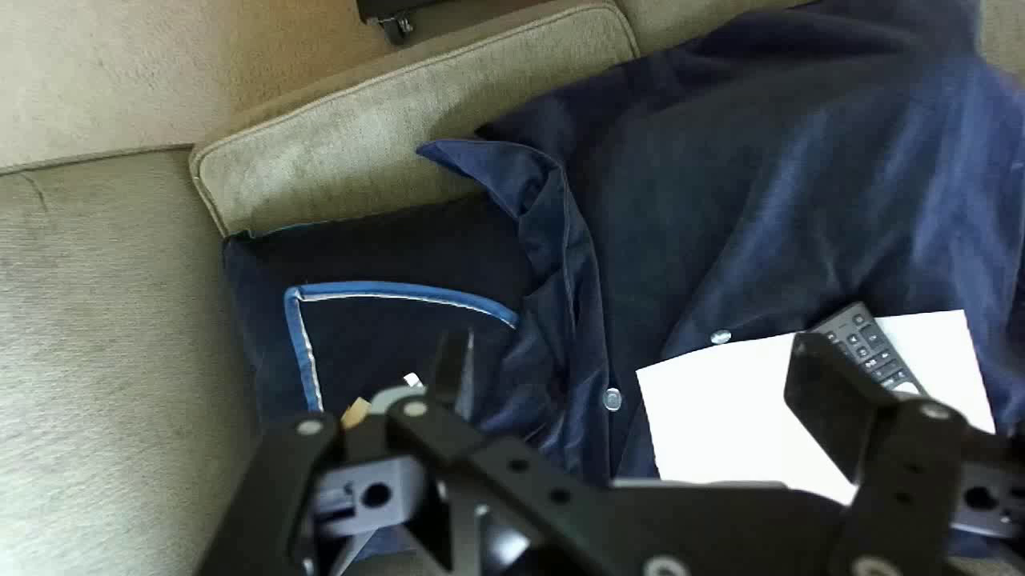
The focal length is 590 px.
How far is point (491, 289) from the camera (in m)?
0.633
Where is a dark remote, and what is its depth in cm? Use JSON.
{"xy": [870, 343], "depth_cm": 50.7}
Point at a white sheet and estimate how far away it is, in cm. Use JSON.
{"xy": [737, 407], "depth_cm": 54.4}
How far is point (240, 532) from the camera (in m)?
0.083
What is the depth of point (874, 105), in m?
0.503
